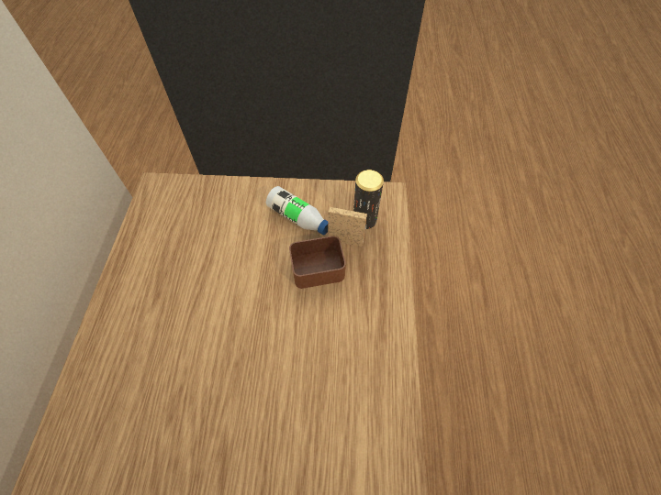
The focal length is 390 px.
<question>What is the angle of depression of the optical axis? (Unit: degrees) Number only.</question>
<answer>58</answer>
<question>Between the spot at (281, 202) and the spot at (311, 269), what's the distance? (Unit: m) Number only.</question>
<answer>0.16</answer>
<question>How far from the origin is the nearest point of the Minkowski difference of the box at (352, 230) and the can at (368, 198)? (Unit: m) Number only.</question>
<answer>0.03</answer>
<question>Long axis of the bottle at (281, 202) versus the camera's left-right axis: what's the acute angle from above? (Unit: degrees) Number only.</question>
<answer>37</answer>
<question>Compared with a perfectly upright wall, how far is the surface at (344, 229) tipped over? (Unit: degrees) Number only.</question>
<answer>0</answer>
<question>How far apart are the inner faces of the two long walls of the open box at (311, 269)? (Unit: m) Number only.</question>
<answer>0.07</answer>
